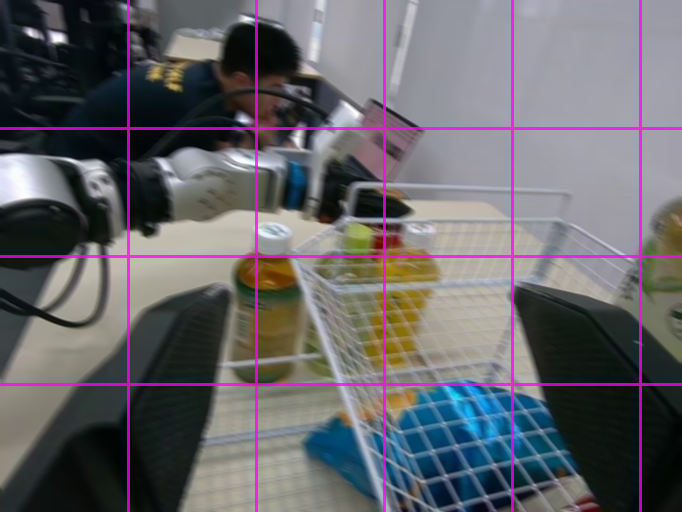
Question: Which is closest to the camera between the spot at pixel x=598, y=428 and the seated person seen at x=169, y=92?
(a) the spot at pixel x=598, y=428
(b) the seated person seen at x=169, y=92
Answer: a

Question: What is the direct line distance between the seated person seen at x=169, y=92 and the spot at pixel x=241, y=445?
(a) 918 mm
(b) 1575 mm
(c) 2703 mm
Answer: a

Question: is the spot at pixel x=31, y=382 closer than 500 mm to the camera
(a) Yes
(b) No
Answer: a

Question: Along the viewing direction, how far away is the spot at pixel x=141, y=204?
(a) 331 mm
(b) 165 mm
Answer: a

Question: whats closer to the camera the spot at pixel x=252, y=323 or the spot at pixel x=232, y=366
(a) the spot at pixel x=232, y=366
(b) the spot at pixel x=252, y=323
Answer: a

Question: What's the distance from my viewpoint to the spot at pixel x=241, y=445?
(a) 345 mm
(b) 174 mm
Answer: a

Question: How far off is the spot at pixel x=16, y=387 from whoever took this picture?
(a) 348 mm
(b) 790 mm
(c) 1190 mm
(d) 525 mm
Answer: a

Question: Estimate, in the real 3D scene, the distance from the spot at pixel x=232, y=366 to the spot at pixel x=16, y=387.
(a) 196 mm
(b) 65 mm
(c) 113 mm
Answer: a

